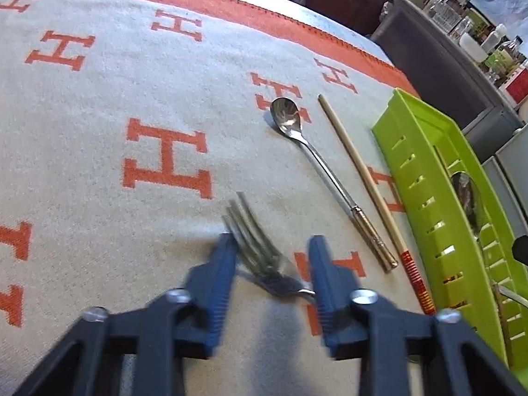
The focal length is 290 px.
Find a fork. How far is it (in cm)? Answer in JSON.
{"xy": [274, 272], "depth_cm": 12.8}
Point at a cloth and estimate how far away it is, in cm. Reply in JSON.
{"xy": [88, 113], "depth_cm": 13.3}
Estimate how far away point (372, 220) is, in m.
0.187
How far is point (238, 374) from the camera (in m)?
0.094
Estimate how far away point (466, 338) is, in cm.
5.3
